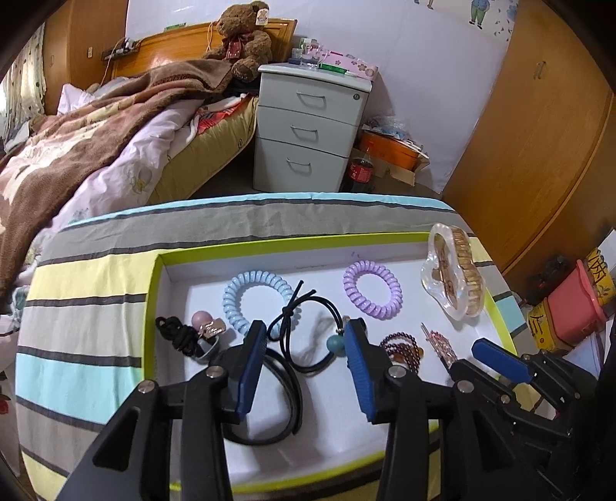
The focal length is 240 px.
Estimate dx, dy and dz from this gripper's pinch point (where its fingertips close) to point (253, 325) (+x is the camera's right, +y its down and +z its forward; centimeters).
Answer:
(-2.5, -0.5, -1.7)

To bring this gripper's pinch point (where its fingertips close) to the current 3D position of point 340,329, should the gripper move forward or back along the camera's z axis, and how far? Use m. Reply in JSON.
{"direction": "forward", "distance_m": 0.028}

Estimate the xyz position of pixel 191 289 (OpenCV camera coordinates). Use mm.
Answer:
(-86, 18, 166)

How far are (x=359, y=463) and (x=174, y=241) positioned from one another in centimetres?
21.8

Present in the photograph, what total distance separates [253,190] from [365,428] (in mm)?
1065

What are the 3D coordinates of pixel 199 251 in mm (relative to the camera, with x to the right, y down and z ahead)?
(-73, -10, 154)

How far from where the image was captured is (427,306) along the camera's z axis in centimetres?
19.5

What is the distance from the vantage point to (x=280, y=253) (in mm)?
177

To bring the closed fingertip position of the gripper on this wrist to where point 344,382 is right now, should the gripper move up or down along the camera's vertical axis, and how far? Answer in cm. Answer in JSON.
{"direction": "down", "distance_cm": 4.4}

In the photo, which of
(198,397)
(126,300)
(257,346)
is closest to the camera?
(198,397)

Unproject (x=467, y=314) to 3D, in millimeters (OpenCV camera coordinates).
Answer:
(141, 42, 167)

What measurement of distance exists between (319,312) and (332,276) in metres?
0.036

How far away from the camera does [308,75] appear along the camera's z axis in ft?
2.017

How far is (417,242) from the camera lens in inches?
8.43

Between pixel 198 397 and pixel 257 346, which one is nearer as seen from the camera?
pixel 198 397

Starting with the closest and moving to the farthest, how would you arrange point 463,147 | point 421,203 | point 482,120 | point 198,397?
point 198,397 → point 421,203 → point 482,120 → point 463,147

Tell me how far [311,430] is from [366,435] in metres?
0.037

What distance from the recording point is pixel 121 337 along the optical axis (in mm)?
130

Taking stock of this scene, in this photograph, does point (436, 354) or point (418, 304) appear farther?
point (418, 304)

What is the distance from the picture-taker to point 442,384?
15.1cm

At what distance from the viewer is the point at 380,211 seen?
267 millimetres

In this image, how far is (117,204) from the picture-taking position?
12.90 inches

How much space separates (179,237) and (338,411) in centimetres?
19.2

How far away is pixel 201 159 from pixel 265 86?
0.368m

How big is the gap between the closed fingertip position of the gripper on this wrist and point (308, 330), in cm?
3.6

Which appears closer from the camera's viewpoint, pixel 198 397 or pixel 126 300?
pixel 198 397

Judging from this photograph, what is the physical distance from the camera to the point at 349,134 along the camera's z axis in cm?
76.4
